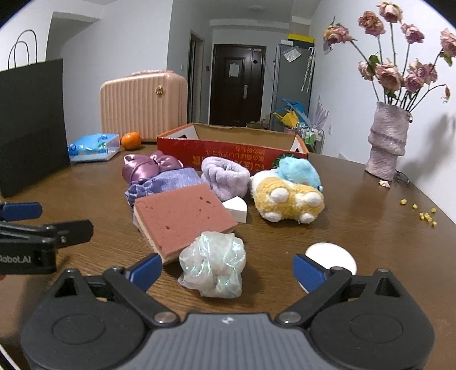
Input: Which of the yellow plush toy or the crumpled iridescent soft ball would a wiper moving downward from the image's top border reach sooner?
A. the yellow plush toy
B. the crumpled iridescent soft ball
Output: A.
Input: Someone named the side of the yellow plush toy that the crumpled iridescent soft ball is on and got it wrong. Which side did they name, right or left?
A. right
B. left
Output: A.
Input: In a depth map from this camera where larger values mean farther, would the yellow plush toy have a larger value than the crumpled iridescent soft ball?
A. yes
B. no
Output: A.
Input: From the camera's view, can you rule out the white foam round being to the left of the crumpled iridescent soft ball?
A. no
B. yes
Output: B.
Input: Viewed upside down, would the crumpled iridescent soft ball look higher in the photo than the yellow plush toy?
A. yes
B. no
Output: A.
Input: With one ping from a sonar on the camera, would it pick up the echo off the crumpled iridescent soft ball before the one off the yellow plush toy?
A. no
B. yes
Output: B.
